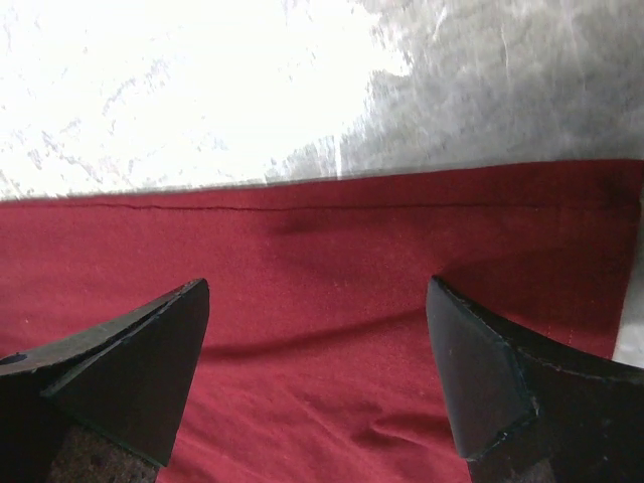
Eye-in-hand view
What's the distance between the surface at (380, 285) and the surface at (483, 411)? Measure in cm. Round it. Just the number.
7
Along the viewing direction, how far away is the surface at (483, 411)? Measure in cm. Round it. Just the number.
9
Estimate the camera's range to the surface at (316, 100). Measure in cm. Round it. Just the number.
13
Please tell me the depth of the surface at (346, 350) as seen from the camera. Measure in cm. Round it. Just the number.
18
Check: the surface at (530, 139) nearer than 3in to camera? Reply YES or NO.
NO.
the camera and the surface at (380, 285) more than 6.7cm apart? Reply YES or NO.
YES.
